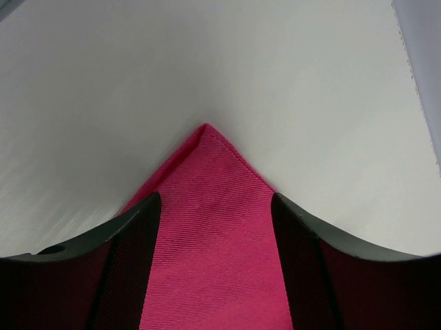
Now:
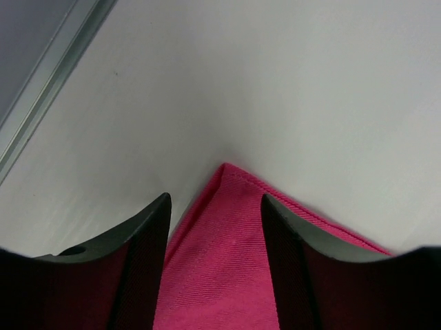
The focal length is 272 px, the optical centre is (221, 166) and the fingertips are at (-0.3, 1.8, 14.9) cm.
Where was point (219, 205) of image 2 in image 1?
[193, 164]
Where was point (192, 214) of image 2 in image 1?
[164, 169]
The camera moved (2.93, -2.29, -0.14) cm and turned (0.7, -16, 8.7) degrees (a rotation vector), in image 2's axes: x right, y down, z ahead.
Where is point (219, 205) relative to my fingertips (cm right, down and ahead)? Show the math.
Same point in image 1: (193, 164)
Lens distortion: small
Corrected for the turn = (193, 164) rotated by (-0.7, 16, -8.7) degrees = (270, 166)
Shift in x = 270 - 219 = 51 px
Pixels from centre = 270 - 221 = 49 px
Depth = (focal length * move right - pixels from centre * move ahead) / shift = (272 * 2.93 - 49 * (-0.14)) / 51 = (796.96 - (-6.86)) / 51 = 803.82 / 51 = 15.8 cm
Right of the camera = (x - centre x) * depth / focal length = (219 - 221) * 15.8 / 272 = -0.1 cm
Down from the camera = (y - centre y) * depth / focal length = (205 - 166) * 15.8 / 272 = 2.3 cm
From the fingertips = (right, down, depth) - fingertips = (-0.1, 2.3, 15.8) - (-0.3, 1.8, 14.9) = (0.2, 0.5, 0.9) cm
Between the fingers? yes
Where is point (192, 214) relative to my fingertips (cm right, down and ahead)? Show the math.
Same point in image 1: (164, 169)
Lens distortion: small
Corrected for the turn = (164, 169) rotated by (-0.7, 16, -8.7) degrees = (242, 175)
Shift in x = 242 - 192 = 50 px
Pixels from centre = 242 - 221 = 21 px
Depth = (focal length * move right - pixels from centre * move ahead) / shift = (272 * 2.93 - 21 * (-0.14)) / 50 = (796.96 - (-2.94)) / 50 = 799.9 / 50 = 16.0 cm
Right of the camera = (x - centre x) * depth / focal length = (192 - 221) * 16.0 / 272 = -1.7 cm
Down from the camera = (y - centre y) * depth / focal length = (214 - 166) * 16.0 / 272 = 2.8 cm
From the fingertips = (right, down, depth) - fingertips = (-1.7, 2.8, 16.0) - (-0.3, 1.8, 14.9) = (-1.4, 1.0, 1.1) cm
Between the fingers? maybe
